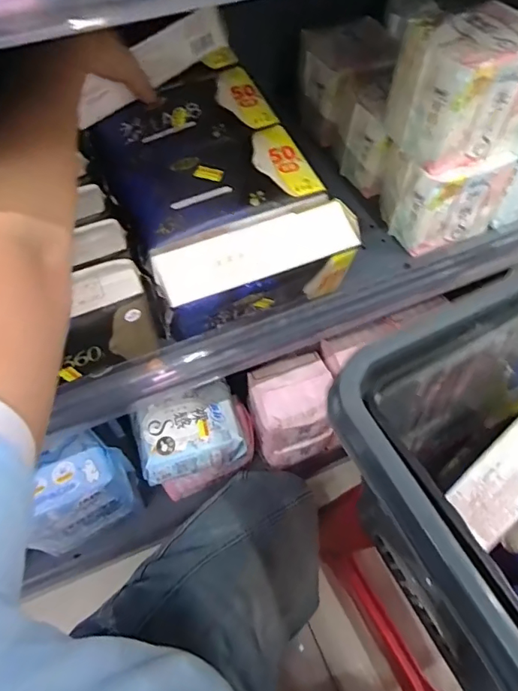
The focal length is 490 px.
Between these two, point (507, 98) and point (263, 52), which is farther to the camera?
point (263, 52)

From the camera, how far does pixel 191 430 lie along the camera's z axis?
0.597m

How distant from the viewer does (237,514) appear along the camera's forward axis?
62.7 centimetres

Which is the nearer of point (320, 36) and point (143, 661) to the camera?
point (143, 661)

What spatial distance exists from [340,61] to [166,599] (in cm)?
62.7

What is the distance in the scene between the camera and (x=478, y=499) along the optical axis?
0.354 m

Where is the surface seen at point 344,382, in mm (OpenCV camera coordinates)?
(43, 18, 243)

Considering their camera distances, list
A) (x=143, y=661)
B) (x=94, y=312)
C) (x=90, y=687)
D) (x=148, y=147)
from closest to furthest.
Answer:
(x=90, y=687) → (x=143, y=661) → (x=94, y=312) → (x=148, y=147)

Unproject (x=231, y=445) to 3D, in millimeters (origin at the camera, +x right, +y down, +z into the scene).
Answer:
(-34, 122, 603)

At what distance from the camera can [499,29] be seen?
398 millimetres

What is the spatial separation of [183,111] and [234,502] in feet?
1.544

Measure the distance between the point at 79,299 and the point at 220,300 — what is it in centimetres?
10.9

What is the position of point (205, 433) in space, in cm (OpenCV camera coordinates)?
(-6.5, 10.7, 59.8)

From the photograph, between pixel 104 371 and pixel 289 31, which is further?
pixel 289 31

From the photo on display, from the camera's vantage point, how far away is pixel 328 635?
0.785m

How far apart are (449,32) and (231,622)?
602mm

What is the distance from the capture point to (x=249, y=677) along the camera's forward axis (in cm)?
50.4

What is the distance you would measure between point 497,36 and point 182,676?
50.7 cm

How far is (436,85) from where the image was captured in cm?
39.9

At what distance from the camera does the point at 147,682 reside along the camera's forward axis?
0.800ft

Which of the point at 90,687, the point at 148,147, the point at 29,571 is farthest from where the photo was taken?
the point at 29,571

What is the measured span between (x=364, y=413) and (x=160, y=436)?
40.1cm

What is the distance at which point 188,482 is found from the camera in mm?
695
